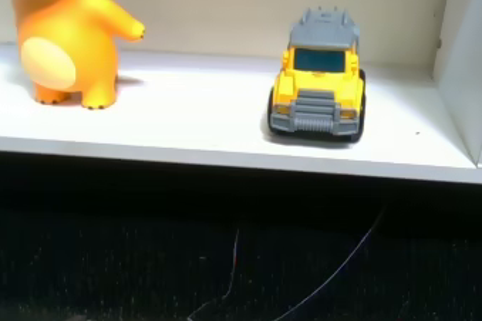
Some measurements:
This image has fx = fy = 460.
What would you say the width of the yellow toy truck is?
54 mm
